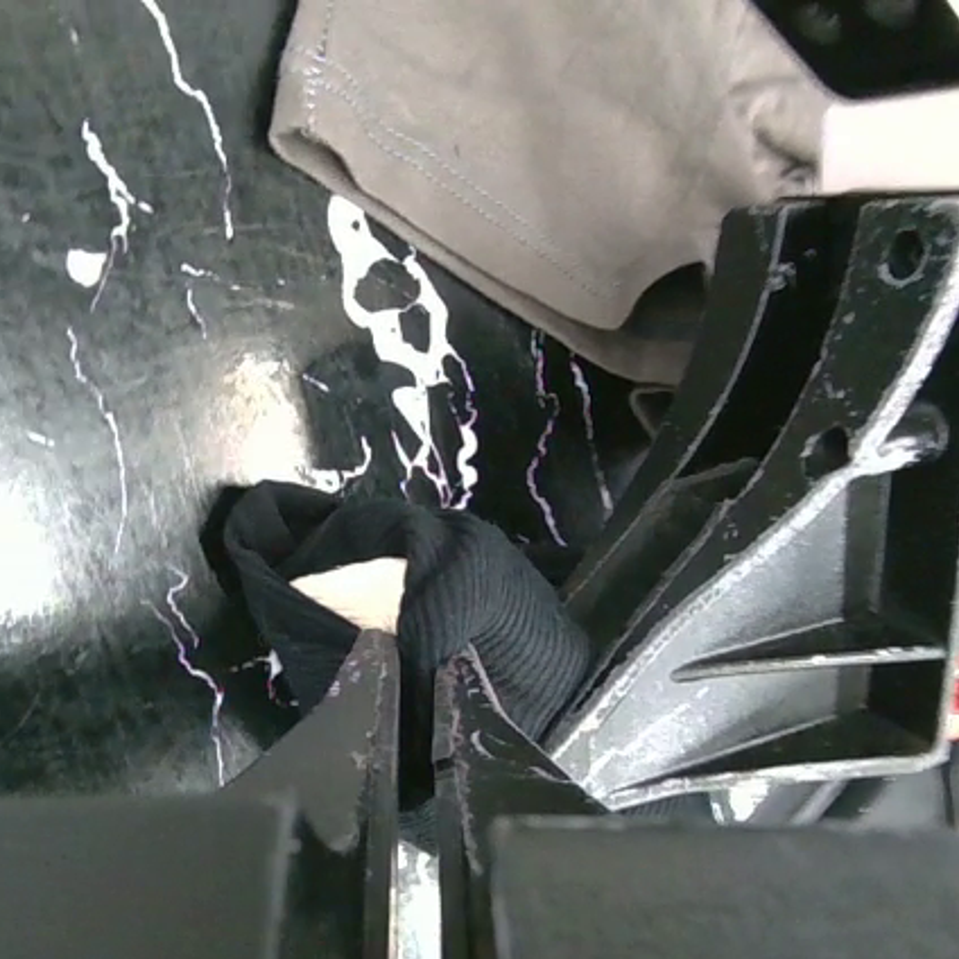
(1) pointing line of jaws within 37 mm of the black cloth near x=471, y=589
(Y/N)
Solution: Y
